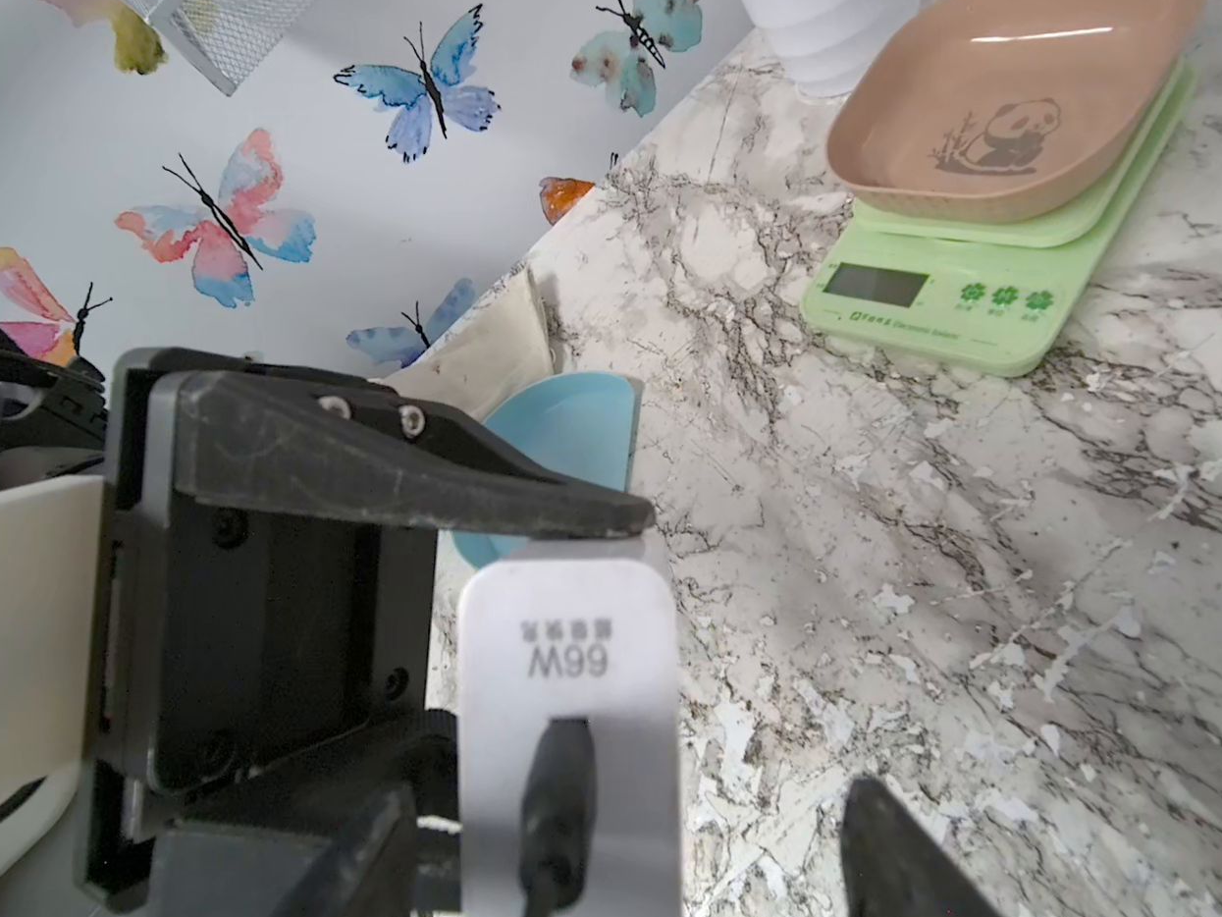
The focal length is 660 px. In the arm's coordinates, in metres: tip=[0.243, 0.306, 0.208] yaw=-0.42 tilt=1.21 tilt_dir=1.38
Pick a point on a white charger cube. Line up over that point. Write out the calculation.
White charger cube: pixel (568, 614)
Spot straight below the gripper: (613, 825)
Offset right in the picture ≈ 0.009 m (measured parallel to the ground, though from here the point appears left of the landing spot)
Offset up in the picture ≈ 0.016 m
Picture right, in the arm's axes = (cos(yaw), sin(yaw)) = (cos(-0.42), sin(-0.42)) = (0.913, -0.408)
Picture up, in the arm's axes = (-sin(yaw), cos(yaw)) = (0.408, 0.913)
Move = offset right * picture right + offset up * picture up = 0.009 * (0.913, -0.408) + 0.016 * (0.408, 0.913) = (0.015, 0.011) m
Goal = tip + move = (0.243, 0.306) + (0.015, 0.011) = (0.258, 0.317) m
Distance to move = sqrt(0.015^2 + 0.011^2) = 0.019 m
Lined up to begin with (within 0.02 m)? 0.019 < 0.02, so yes
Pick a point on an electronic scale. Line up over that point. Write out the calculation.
Electronic scale: pixel (948, 291)
Spot straight below the gripper: (613, 825)
Offset right in the picture ≈ 0.090 m
Offset up in the picture ≈ 0.245 m
Picture right, in the arm's axes = (cos(yaw), sin(yaw)) = (cos(-0.42), sin(-0.42)) = (0.913, -0.408)
Picture up, in the arm's axes = (-sin(yaw), cos(yaw)) = (0.408, 0.913)
Move = offset right * picture right + offset up * picture up = 0.090 * (0.913, -0.408) + 0.245 * (0.408, 0.913) = (0.182, 0.187) m
Goal = tip + move = (0.243, 0.306) + (0.182, 0.187) = (0.425, 0.493) m
Distance to move = sqrt(0.182^2 + 0.187^2) = 0.261 m
Lined up to begin with (within 0.02 m)? 0.261 >= 0.02, so no
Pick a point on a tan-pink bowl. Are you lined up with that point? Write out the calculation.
Tan-pink bowl: pixel (993, 111)
Spot straight below the gripper: (613, 825)
Offset right in the picture ≈ 0.141 m
Offset up in the picture ≈ 0.330 m
Picture right, in the arm's axes = (cos(yaw), sin(yaw)) = (cos(-0.42), sin(-0.42)) = (0.913, -0.408)
Picture up, in the arm's axes = (-sin(yaw), cos(yaw)) = (0.408, 0.913)
Move = offset right * picture right + offset up * picture up = 0.141 * (0.913, -0.408) + 0.330 * (0.408, 0.913) = (0.263, 0.244) m
Goal = tip + move = (0.243, 0.306) + (0.263, 0.244) = (0.506, 0.550) m
Distance to move = sqrt(0.263^2 + 0.244^2) = 0.359 m
Lined up (within 0.02 m)? 0.359 >= 0.02, so no
